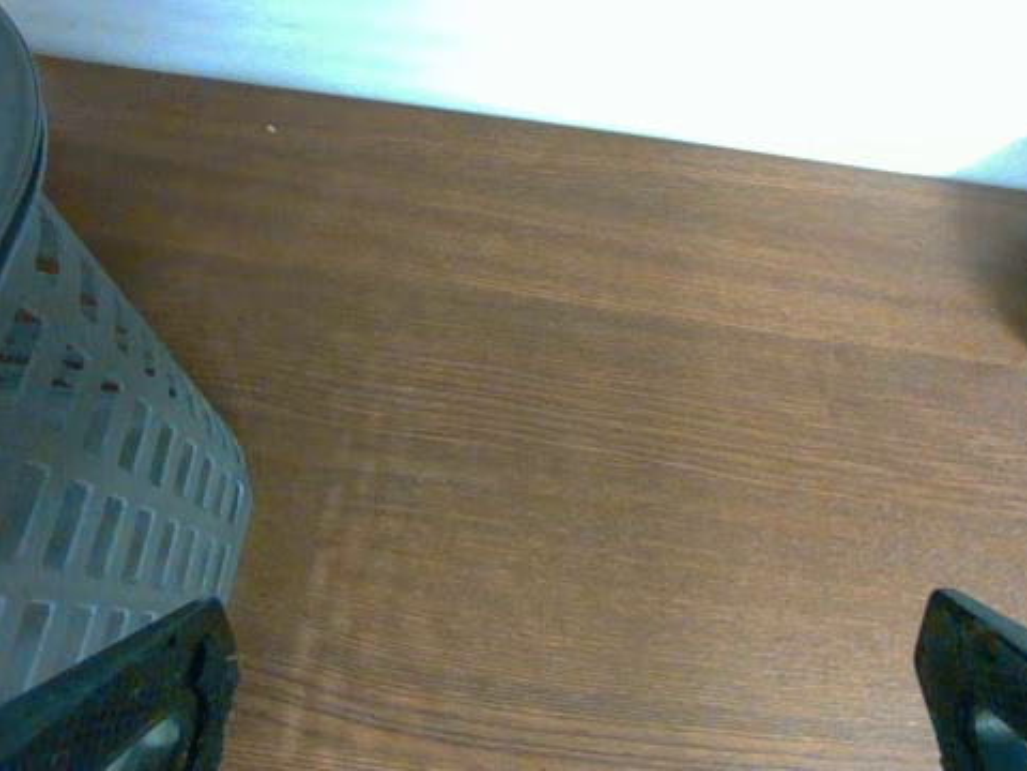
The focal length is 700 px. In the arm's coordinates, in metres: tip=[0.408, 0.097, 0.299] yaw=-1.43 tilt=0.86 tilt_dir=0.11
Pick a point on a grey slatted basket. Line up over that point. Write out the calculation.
Grey slatted basket: at (73, 489)
Going straight down, the gripper lands at: (558, 671)
Gap right in the image: about -0.160 m
Gap up in the image: about 0.049 m
Image right, in the arm's axes = (cos(yaw), sin(yaw)) = (cos(-1.43), sin(-1.43)) = (0.140, -0.990)
Image up, in the arm's axes = (-sin(yaw), cos(yaw)) = (0.990, 0.140)
Move = gap right * image right + gap up * image up = -0.160 * (0.140, -0.990) + 0.049 * (0.990, 0.140) = (0.026, 0.165) m
New position = tip + move = (0.408, 0.097) + (0.026, 0.165) = (0.434, 0.262) m
Length of the move = sqrt(0.026^2 + 0.165^2) = 0.167 m
Lined up to begin with (within 0.02 m)? 0.167 >= 0.02, so no
